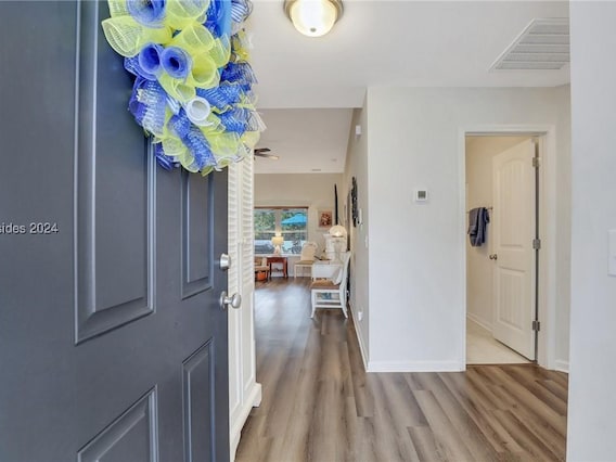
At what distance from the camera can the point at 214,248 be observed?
1.09 metres

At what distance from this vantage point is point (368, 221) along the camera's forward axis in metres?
2.78

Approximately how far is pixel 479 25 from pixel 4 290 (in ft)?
7.94

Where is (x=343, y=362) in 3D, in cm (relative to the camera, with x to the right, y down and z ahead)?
(33, 121, 290)

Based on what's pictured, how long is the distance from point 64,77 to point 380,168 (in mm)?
2454

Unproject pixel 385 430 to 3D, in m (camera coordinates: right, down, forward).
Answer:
(0.47, 1.19, 1.88)

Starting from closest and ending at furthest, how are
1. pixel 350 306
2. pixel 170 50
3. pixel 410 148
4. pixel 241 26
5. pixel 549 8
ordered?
pixel 170 50
pixel 241 26
pixel 549 8
pixel 410 148
pixel 350 306

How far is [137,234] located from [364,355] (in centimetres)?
268

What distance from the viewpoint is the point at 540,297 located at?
2743 mm

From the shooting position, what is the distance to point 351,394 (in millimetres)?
2311

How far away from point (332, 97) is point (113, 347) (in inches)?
110

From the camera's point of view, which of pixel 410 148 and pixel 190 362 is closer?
pixel 190 362

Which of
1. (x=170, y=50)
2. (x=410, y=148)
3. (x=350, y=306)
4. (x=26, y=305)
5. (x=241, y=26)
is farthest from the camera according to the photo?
(x=350, y=306)

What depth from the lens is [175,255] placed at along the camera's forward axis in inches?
33.3

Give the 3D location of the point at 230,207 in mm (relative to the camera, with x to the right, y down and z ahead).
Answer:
(-420, -128, 1751)

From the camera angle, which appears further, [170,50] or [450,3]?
[450,3]

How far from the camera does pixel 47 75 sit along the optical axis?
1.57ft

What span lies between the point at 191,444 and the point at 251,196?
150 centimetres

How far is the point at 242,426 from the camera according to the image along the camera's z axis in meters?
1.90

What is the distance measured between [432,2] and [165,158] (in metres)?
1.75

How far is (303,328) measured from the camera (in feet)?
13.1

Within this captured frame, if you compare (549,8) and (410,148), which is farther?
(410,148)

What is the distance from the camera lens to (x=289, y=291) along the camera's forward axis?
6.59 m
